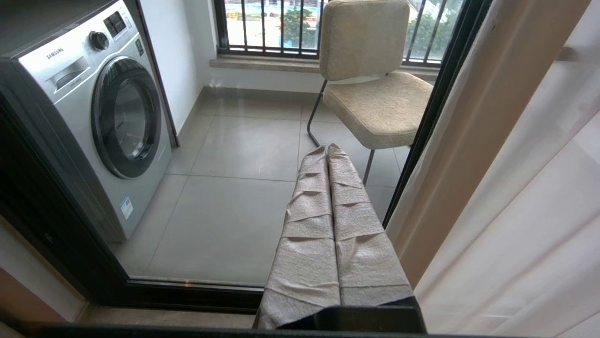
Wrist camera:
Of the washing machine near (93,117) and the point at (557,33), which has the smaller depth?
the point at (557,33)

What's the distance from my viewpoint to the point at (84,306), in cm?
111.1 centimetres

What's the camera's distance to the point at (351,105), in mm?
1472 millimetres

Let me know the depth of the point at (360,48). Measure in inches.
62.0 inches

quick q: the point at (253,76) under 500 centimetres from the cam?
yes

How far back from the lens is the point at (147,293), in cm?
115.3 centimetres

